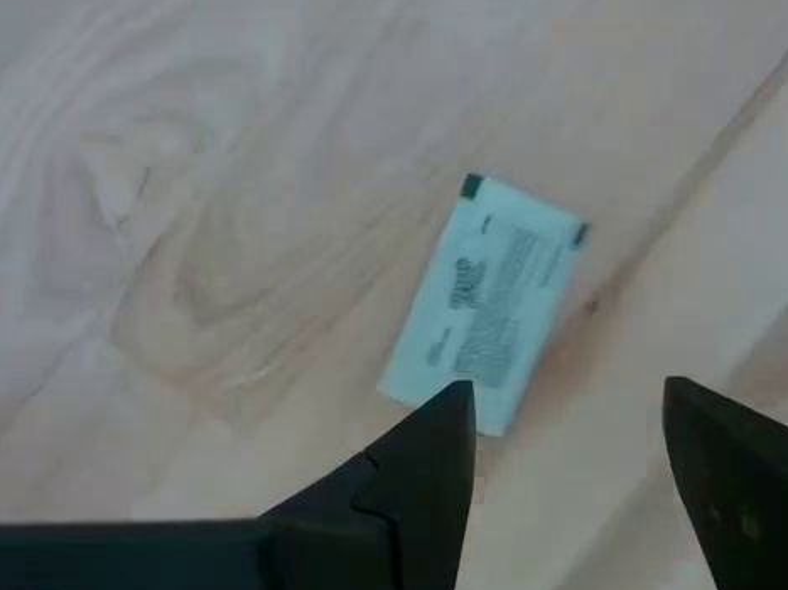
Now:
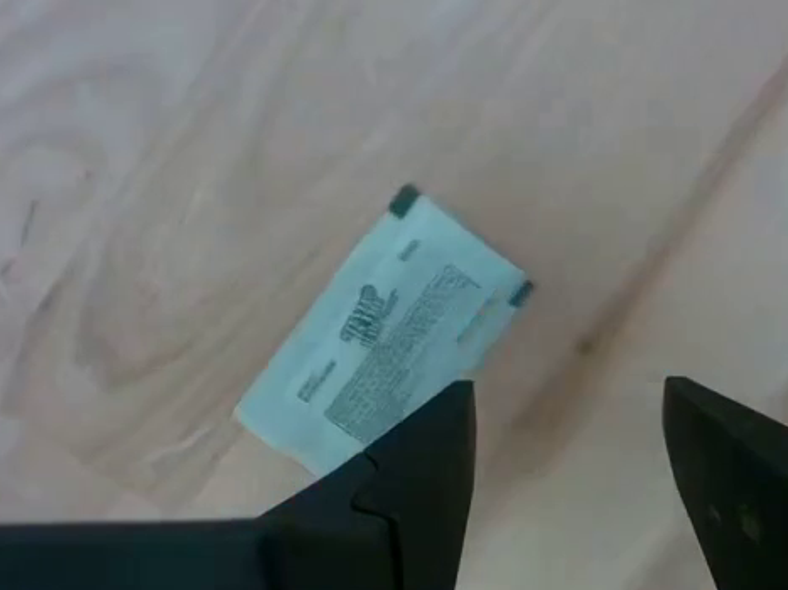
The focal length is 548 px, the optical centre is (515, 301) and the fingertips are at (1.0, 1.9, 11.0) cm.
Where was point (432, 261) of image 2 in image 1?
[505, 227]
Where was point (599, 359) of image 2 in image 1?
[612, 314]
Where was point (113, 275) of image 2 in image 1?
[210, 231]
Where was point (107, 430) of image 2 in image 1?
[196, 361]
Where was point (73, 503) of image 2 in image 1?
[164, 422]
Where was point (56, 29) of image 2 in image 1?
[176, 27]
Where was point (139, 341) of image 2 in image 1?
[228, 286]
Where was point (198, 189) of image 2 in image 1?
[286, 163]
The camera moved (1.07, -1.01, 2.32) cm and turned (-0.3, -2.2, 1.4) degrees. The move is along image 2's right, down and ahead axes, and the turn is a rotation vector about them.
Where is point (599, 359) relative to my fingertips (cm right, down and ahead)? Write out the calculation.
In image 1: (612, 314)
Lens distortion: small
With the camera's turn undone = (612, 314) rotated by (0.3, 2.2, -1.4) degrees = (634, 309)
Parallax in y = 309 - 359 = -50 px
Pixels from centre = 309 - 301 = 8 px
Depth = (focal length * move down - pixels from centre * move ahead) / parallax = (548 * (-1.01) - 8 * 2.32) / (-50) = (-553.48 - 18.56) / (-50) = -572.04 / (-50) = 11.4 cm
Right of the camera = (x - centre x) * depth / focal length = (599 - 515) * 11.4 / 548 = 1.7 cm
Down from the camera = (y - centre y) * depth / focal length = (359 - 301) * 11.4 / 548 = 1.2 cm
From the fingertips = (right, down, depth) - fingertips = (1.7, 1.2, 11.4) - (1.0, 1.9, 11.0) = (0.7, -0.7, 0.4) cm
Would the fingertips close on that exact spot? maybe
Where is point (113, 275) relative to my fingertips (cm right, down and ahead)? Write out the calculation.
In image 1: (210, 231)
Lens distortion: small
With the camera's turn undone = (210, 231) rotated by (0.3, 2.2, -1.4) degrees = (235, 237)
Parallax in x = 235 - 113 = 122 px
Pixels from centre = 235 - 515 = -280 px
Depth = (focal length * move right - pixels from centre * move ahead) / parallax = (548 * 1.07 - (-280) * 2.32) / 122 = (586.36 - (-649.6)) / 122 = 1235.96 / 122 = 10.1 cm
Right of the camera = (x - centre x) * depth / focal length = (113 - 515) * 10.1 / 548 = -7.4 cm
Down from the camera = (y - centre y) * depth / focal length = (275 - 301) * 10.1 / 548 = -0.5 cm
From the fingertips = (right, down, depth) - fingertips = (-7.4, -0.5, 10.1) - (1.0, 1.9, 11.0) = (-8.4, -2.4, -0.9) cm
Would the fingertips close on that exact spot? no
